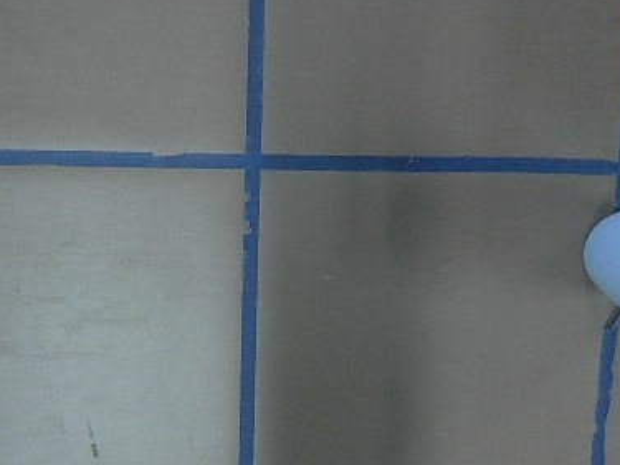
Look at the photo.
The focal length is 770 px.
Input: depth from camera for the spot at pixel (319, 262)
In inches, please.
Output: The spot at pixel (319, 262) sits about 19.7 inches away.
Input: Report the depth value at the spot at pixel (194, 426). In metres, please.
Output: The spot at pixel (194, 426) sits about 0.501 metres away.
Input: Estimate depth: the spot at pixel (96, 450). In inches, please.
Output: 19.5 inches or so.
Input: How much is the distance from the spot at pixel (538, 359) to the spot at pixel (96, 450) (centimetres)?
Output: About 30.1 centimetres apart.
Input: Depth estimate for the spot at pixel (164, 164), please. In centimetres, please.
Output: 48.5 centimetres or so.
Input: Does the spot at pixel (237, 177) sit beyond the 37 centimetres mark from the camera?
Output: Yes.
